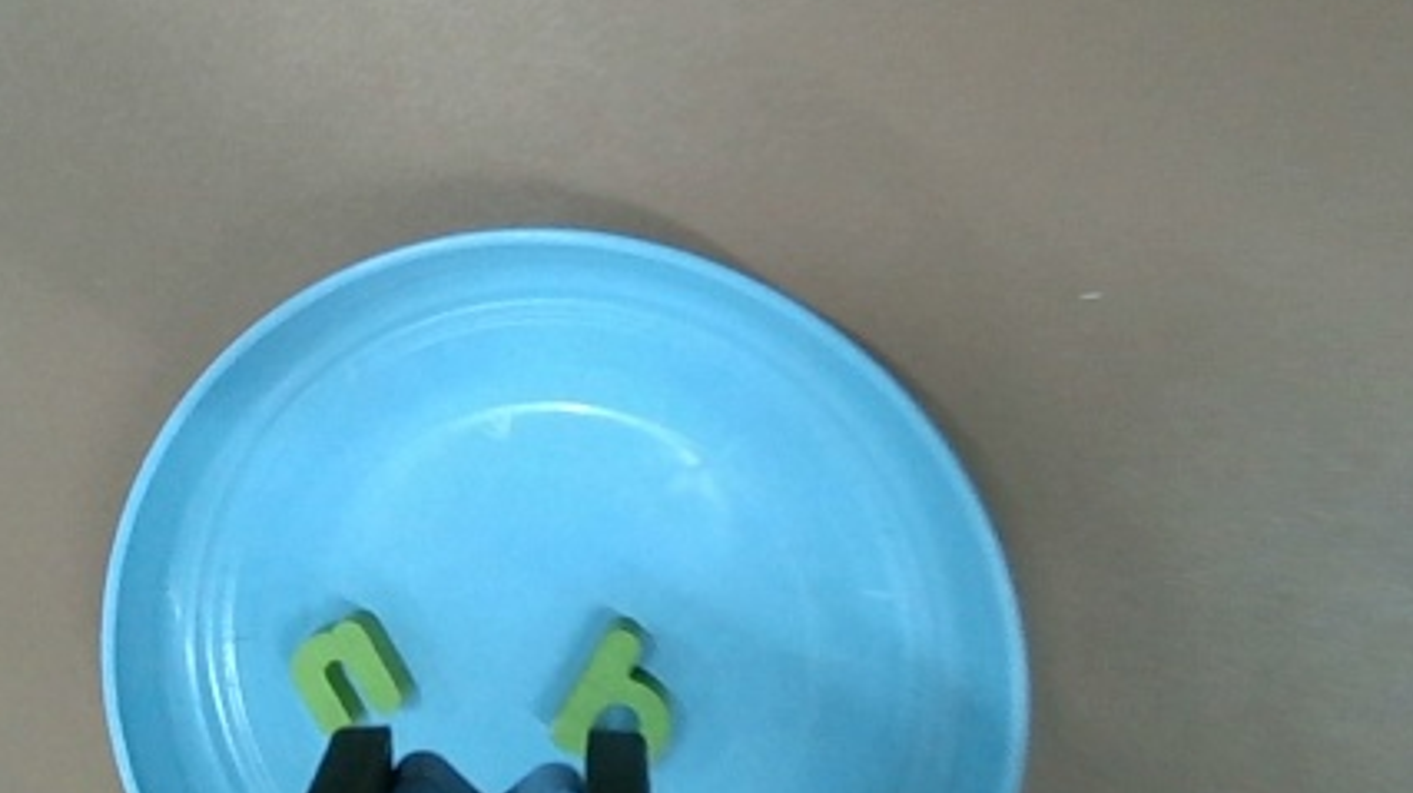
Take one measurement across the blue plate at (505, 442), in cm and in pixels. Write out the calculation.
Physical size ≈ 19.1 cm
Edges: (125, 521), (1018, 623)
Size in pixels = √((1018 − 125)² + (623 − 521)²) = 899 px
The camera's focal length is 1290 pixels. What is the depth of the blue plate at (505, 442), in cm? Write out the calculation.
Distance = focal length × physical size / size in pixels = 1290 × 19.1 / 899 = 27.4 cm
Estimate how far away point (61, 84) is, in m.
0.298
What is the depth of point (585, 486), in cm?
28.8
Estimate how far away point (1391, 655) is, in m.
0.275
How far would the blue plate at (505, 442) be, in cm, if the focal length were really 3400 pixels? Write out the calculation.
Distance = focal length × physical size / size in pixels = 3400 × 19.1 / 899 = 72.2 cm
